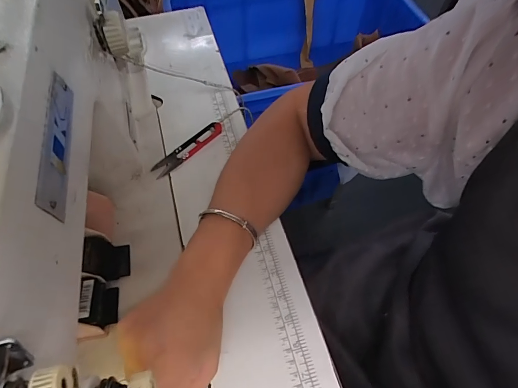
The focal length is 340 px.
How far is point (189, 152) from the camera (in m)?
0.436
